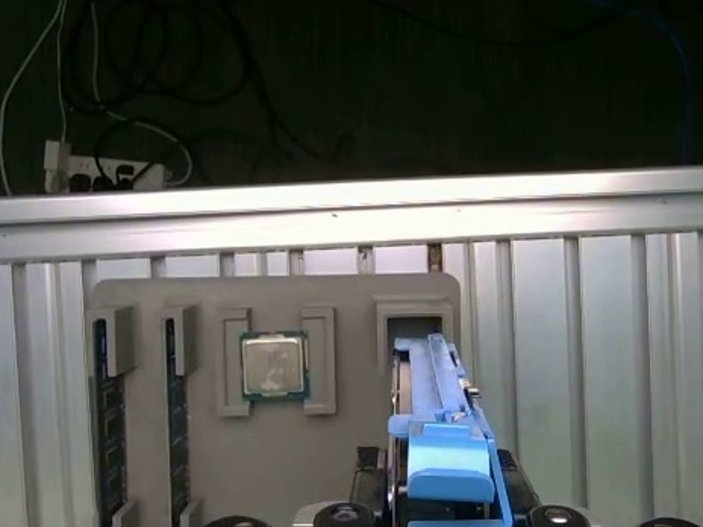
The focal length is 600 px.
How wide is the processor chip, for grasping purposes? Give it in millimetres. roughly 35mm
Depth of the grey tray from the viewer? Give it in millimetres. About 338mm.
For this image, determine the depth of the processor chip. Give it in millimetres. The depth is 325mm.
